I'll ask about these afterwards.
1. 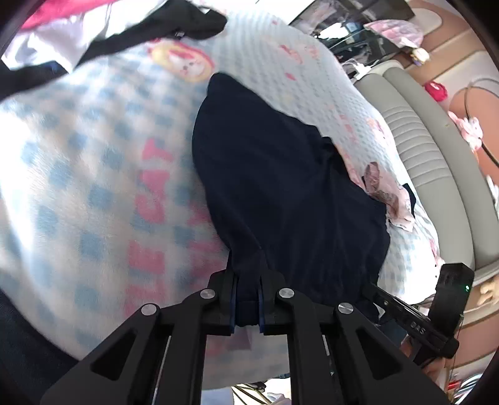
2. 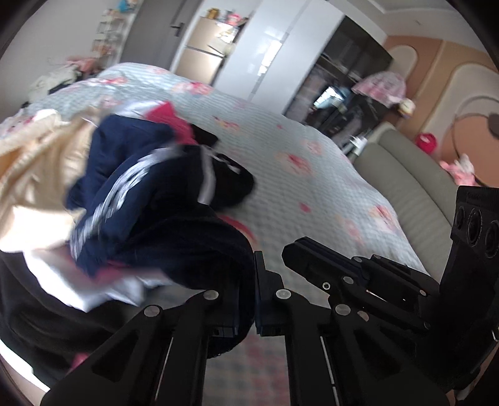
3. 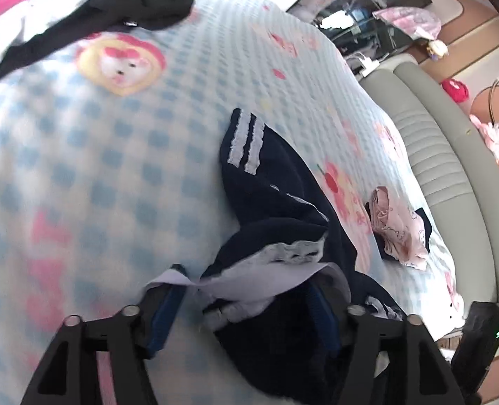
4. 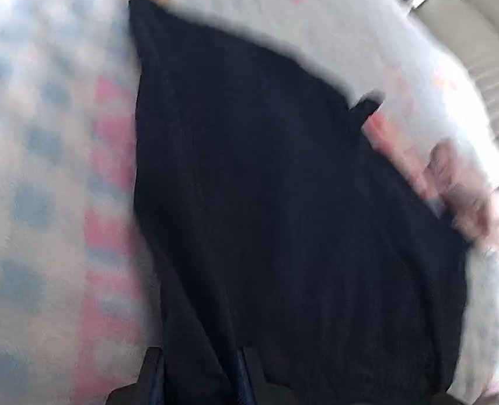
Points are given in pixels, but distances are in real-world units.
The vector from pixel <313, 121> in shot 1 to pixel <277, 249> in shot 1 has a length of 288 millimetres.
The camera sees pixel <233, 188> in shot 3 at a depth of 153 millimetres.
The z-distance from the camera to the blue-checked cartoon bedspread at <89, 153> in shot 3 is 104 millimetres.
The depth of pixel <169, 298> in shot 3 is 79 millimetres.
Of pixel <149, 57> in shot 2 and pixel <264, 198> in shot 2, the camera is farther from pixel <149, 57> in shot 2.
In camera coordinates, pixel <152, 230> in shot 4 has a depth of 137 millimetres.
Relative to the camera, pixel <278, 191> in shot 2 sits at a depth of 576 millimetres.
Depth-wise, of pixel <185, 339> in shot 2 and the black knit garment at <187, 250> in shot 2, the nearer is pixel <185, 339> in shot 2.
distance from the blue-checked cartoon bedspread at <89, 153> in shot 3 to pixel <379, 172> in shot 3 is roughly 587 millimetres
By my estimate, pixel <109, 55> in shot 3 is 143 millimetres from the camera.
